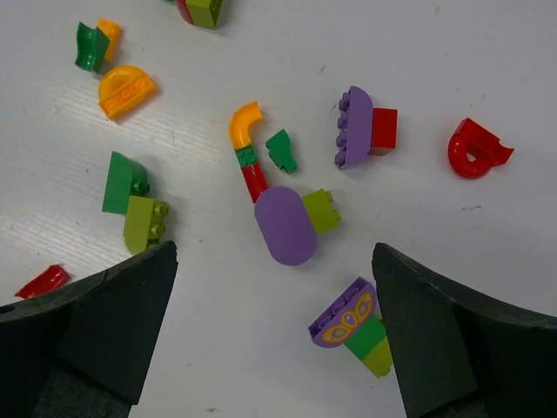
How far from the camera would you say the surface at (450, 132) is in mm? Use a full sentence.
From the lens, the surface at (450, 132) is about 302 mm away.

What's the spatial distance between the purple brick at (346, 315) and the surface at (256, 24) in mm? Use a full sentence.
The vector from the purple brick at (346, 315) to the surface at (256, 24) has a length of 257 mm.

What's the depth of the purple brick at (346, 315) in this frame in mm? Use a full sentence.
The z-distance from the camera to the purple brick at (346, 315) is 262 mm.

